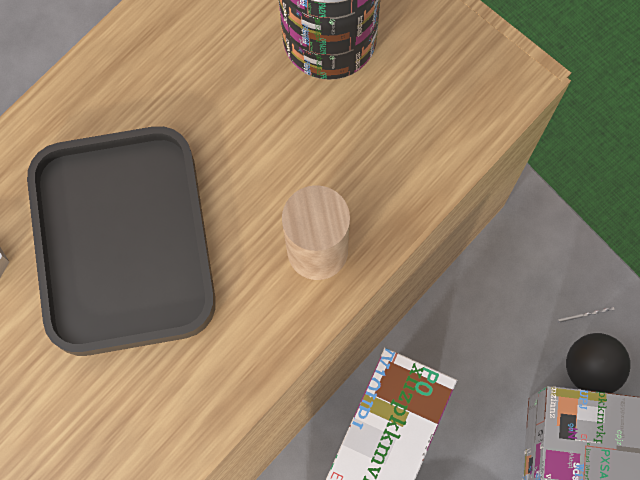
lens-to-cylinder seen at (x=316, y=231) distance = 63.8 cm.
larger camera distance the ball seen at (x=598, y=363) or the tray seen at (x=120, y=241) = The ball.
camera range to pixel (x=201, y=289) = 70.7 cm.
dist the cylinder seen at (x=316, y=231) to the tray seen at (x=120, y=241) = 15.3 cm.
depth at pixel (x=202, y=311) = 69.0 cm.
closer to viewer pixel (x=394, y=305) vs pixel (x=394, y=189) = Pixel (x=394, y=189).
